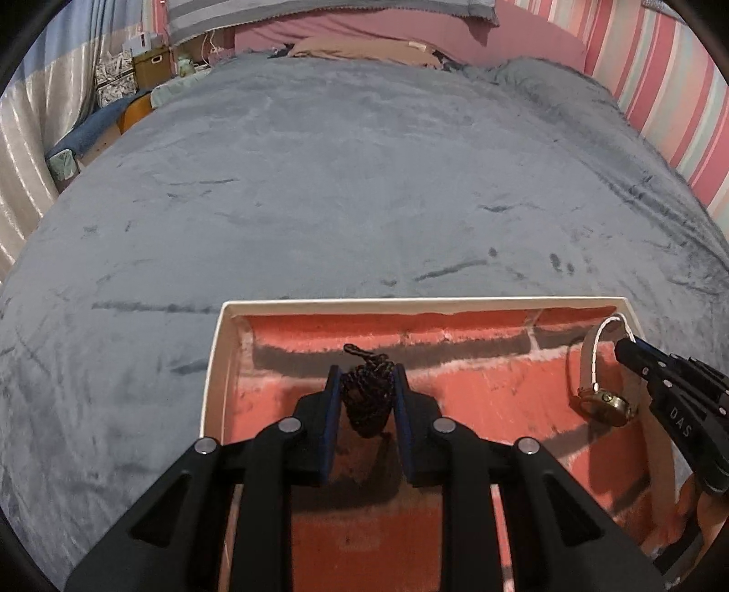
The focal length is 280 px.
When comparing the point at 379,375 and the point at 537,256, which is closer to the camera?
the point at 379,375

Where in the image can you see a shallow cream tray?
(213, 359)

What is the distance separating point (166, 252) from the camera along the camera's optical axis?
0.200 m

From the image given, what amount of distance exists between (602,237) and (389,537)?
43.5cm

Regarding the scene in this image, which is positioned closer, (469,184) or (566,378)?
(566,378)

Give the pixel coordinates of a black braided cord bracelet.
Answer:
[368, 401]

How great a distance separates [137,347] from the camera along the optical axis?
0.491 ft

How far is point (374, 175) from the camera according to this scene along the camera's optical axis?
0.284m

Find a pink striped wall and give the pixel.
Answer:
(660, 91)

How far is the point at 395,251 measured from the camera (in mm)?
223

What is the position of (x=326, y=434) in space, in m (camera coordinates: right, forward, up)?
(-0.011, 0.074, -0.039)

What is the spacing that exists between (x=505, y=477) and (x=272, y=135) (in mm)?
423

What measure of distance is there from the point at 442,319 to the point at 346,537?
141mm

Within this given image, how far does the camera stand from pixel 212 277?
0.625 feet

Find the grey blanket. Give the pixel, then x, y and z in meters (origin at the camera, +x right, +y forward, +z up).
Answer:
[364,181], at (-0.001, 0.274, 0.121)

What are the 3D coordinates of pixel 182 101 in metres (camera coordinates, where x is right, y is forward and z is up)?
(-0.470, 0.471, 0.508)

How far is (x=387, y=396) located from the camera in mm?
116

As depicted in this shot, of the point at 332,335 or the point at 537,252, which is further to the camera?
the point at 537,252

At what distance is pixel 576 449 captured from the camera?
13.6 centimetres

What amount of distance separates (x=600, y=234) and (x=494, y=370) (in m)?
0.317

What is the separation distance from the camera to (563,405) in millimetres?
156
